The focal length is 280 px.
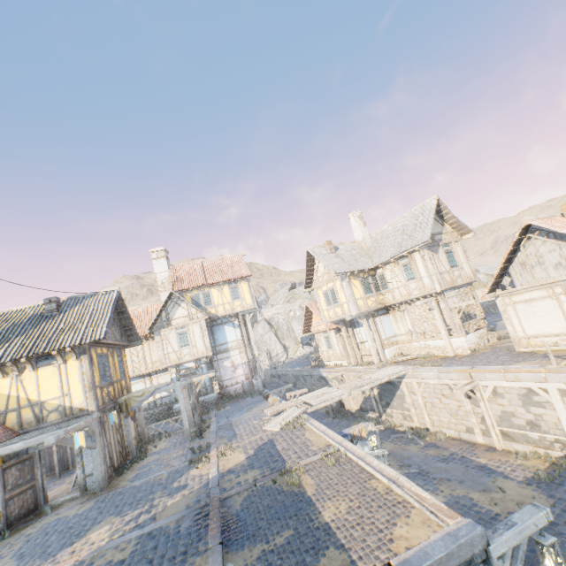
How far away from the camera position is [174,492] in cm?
930

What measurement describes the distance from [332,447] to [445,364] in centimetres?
983

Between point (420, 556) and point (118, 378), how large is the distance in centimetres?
1573

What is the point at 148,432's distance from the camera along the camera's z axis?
58.3 feet

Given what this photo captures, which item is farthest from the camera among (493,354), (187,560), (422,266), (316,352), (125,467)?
(316,352)

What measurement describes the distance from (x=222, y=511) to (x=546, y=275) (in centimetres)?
1600

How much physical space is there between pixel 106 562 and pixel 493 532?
829cm

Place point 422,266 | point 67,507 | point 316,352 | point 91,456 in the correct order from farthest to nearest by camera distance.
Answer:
point 316,352
point 422,266
point 91,456
point 67,507

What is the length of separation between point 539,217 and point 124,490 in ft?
68.6

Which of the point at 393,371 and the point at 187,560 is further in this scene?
the point at 393,371

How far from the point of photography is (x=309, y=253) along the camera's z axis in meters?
22.6

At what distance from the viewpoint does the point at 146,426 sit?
17000mm

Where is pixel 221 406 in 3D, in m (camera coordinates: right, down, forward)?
(-4.74, 9.52, 21.83)

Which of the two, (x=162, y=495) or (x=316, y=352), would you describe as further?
(x=316, y=352)

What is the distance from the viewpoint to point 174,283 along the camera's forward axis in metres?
24.7

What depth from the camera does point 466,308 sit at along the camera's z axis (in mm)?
18141

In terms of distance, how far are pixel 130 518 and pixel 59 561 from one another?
1.66 m

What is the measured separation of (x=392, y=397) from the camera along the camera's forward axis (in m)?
18.0

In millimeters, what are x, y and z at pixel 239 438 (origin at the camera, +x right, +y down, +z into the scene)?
(-2010, 7125, 12992)

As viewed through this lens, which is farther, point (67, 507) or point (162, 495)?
point (67, 507)

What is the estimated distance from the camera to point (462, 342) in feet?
55.6

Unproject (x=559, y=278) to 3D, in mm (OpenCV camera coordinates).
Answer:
(12207, -215, 12500)

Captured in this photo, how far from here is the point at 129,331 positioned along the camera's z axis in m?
17.8
